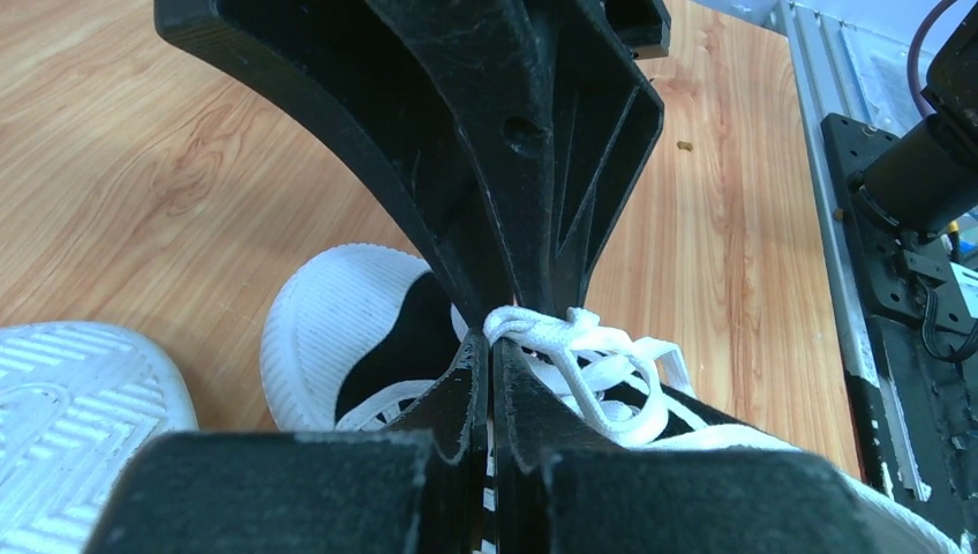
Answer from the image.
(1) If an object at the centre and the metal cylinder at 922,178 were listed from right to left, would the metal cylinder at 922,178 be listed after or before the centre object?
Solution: before
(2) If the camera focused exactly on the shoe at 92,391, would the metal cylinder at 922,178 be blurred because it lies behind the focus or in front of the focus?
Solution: behind the focus
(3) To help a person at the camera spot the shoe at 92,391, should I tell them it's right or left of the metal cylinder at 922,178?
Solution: left
